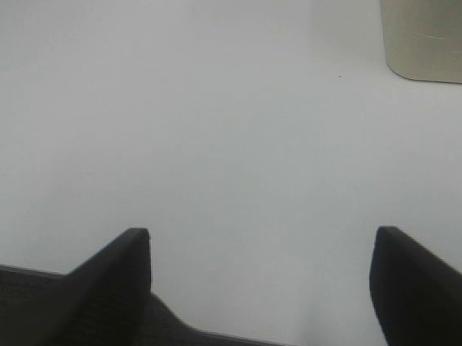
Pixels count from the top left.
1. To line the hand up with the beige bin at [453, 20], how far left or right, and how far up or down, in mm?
right 182 and up 48
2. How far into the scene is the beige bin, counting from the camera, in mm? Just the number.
379
